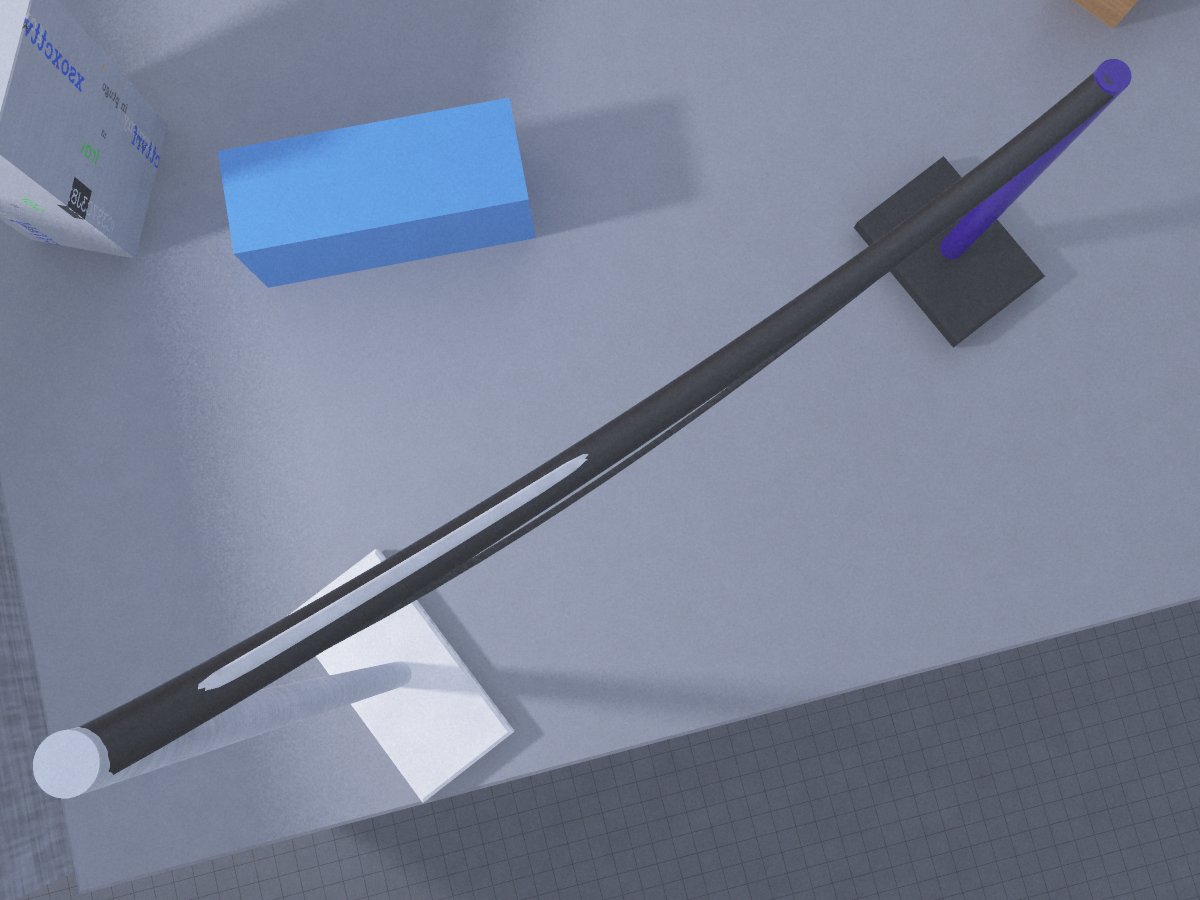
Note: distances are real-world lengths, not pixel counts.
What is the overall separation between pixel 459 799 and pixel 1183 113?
111.6 cm

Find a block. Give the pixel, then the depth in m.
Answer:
[377,194], 0.665 m

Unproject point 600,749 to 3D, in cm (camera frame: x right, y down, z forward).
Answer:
(0.0, 16.9, 69.2)

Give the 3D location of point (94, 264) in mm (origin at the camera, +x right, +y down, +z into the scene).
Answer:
(-302, -111, 731)

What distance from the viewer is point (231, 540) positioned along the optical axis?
0.708 meters

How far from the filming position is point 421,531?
709 millimetres

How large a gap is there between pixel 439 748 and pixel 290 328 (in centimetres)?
26.0

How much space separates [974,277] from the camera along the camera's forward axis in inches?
28.07

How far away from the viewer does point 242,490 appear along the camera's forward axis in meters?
0.712

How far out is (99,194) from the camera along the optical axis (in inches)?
26.41

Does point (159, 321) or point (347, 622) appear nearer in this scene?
point (347, 622)

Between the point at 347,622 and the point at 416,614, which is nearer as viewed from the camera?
the point at 347,622

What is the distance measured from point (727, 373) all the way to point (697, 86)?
357mm

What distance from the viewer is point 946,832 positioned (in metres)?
1.491

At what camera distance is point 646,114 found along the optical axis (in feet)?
2.437

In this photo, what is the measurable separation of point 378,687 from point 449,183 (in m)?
0.272

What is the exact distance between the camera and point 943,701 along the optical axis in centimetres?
151.2

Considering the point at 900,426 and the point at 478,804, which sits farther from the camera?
the point at 478,804
